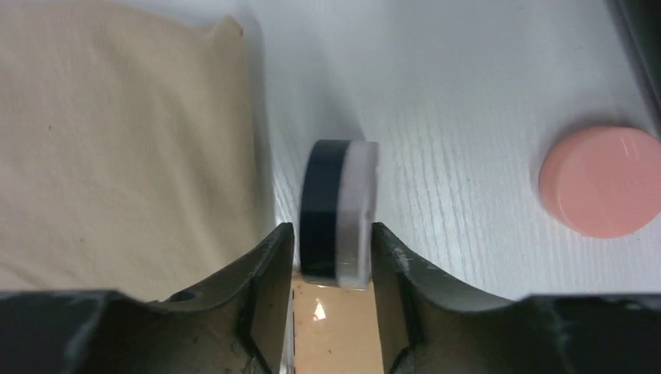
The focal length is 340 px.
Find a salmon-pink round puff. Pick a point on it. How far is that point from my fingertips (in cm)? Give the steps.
Where the fingertips would meet: pixel (331, 230), depth ~ 14.9 cm
Salmon-pink round puff: pixel (599, 177), depth ~ 15.7 cm
Ahead = object depth - fingertip depth = 15.7 - 14.9 = 0.8 cm
Right of the fingertips ~ 12.6 cm
Down from the fingertips ~ -2.4 cm
Distance = sqrt(ahead**2 + right**2 + down**2) = sqrt(0.8**2 + 12.6**2 + (-2.4)**2) = 12.9 cm
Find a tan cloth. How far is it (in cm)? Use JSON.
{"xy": [129, 216], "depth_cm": 15.6}
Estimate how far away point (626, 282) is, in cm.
18.5
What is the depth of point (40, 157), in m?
0.151
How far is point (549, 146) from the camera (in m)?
0.170
